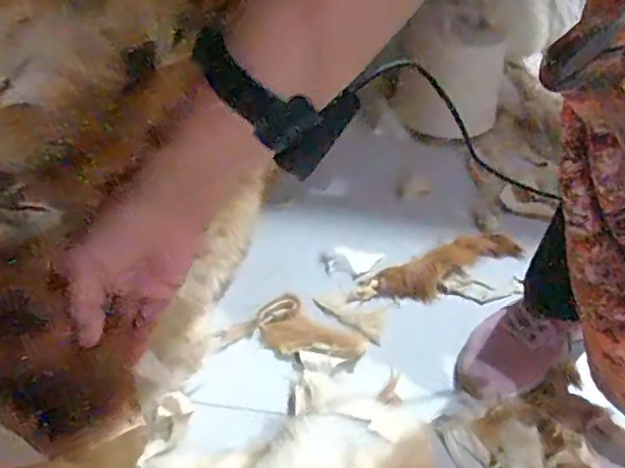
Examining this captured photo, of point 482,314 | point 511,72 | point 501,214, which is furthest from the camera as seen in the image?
point 511,72

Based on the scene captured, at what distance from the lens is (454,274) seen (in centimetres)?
73.0

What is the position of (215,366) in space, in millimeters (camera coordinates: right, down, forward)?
(-103, 151, 638)

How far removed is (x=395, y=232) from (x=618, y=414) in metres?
0.393

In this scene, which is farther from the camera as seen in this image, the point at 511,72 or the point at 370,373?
the point at 511,72

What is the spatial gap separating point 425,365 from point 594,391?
19.3 centimetres

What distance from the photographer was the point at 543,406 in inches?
22.74

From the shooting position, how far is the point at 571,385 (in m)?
0.592

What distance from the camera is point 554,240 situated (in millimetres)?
547

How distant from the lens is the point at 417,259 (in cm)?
76.1

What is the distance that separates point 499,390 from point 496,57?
0.690m

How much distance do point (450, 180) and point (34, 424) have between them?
695mm

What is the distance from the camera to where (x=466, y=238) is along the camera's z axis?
78.5 centimetres

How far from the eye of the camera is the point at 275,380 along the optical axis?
621 mm

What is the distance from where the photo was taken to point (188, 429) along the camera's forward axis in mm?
582

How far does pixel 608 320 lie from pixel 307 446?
0.290 meters

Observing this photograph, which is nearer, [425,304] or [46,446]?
[46,446]

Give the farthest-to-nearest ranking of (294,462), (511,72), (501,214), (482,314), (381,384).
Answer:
(511,72) → (501,214) → (482,314) → (381,384) → (294,462)

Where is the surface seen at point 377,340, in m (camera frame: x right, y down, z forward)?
(0.082, 0.130, 0.660)

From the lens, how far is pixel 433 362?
636 mm

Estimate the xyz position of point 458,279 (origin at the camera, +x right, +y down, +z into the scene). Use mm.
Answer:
(198, 62, 727)

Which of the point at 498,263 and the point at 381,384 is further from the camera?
the point at 498,263
